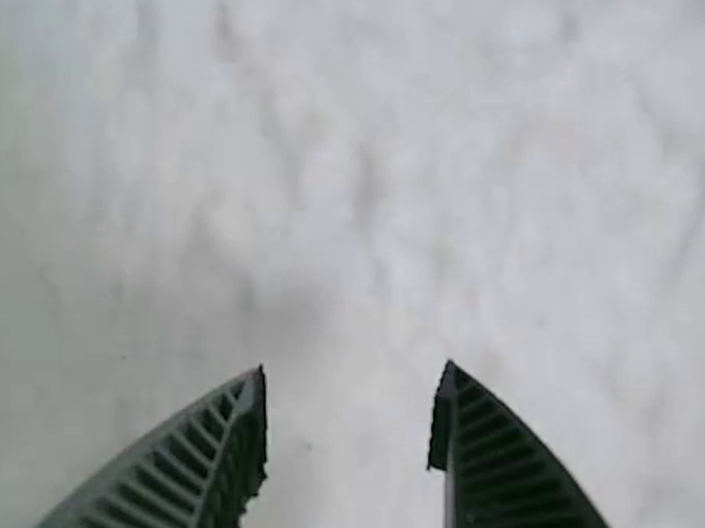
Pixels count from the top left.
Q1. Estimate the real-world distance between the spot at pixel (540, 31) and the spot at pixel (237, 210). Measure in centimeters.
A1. 7.5cm

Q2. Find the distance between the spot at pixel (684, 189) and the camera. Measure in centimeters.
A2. 15.2cm

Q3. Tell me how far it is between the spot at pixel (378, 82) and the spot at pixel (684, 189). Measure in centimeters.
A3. 6.7cm

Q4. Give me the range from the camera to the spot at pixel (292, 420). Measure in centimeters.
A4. 15.2cm

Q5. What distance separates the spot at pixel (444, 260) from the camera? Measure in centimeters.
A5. 15.2cm

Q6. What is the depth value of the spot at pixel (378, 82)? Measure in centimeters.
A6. 15.2cm

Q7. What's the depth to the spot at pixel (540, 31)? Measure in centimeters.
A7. 15.2cm

